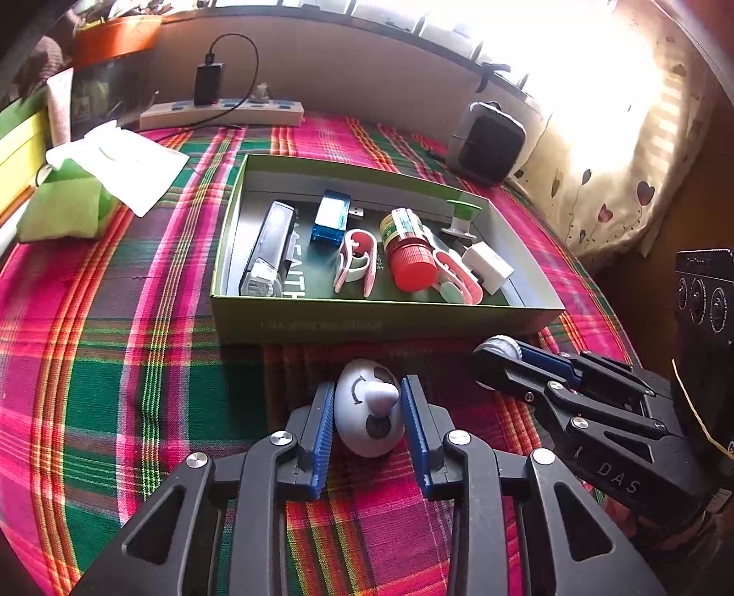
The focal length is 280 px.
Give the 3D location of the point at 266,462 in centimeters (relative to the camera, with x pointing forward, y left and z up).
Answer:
(6.7, 2.8, -4.2)

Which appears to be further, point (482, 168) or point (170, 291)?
point (482, 168)

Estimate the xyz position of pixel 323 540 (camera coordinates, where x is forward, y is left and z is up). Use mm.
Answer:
(88, 18, -95)

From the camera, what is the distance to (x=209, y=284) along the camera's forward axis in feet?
0.48

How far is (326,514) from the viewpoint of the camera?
0.10 metres

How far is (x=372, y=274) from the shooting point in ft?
0.53

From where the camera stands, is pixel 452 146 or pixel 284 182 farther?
pixel 452 146

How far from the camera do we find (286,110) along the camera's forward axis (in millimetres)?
324

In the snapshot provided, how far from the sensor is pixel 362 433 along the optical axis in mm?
106

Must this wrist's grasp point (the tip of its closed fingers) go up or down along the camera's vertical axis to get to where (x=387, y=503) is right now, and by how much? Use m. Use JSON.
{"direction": "down", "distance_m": 0.051}

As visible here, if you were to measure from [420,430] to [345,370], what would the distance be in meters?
0.05

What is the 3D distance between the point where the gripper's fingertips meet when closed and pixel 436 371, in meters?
0.05

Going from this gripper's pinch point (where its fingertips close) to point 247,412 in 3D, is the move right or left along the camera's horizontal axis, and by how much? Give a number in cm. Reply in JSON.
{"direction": "left", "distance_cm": 5.3}

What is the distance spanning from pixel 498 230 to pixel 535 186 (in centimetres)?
50.0

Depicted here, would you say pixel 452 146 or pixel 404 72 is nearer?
pixel 452 146

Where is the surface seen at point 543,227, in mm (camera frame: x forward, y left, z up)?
(422, -321, 153)

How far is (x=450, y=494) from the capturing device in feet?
0.21

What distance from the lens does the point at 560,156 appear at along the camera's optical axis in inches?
19.54

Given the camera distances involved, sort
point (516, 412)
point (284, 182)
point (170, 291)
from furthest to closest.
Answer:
point (284, 182)
point (516, 412)
point (170, 291)

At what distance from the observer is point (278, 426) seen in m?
0.11

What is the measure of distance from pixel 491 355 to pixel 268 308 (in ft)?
0.35

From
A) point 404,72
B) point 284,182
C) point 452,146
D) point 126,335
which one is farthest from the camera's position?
point 404,72

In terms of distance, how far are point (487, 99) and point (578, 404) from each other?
669mm

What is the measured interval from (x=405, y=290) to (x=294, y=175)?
13.1cm

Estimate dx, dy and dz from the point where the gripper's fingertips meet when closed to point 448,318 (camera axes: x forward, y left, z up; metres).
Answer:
(0.019, -0.045, 0.031)

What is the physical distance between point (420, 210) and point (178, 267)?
217 millimetres

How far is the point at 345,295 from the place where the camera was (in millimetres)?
169
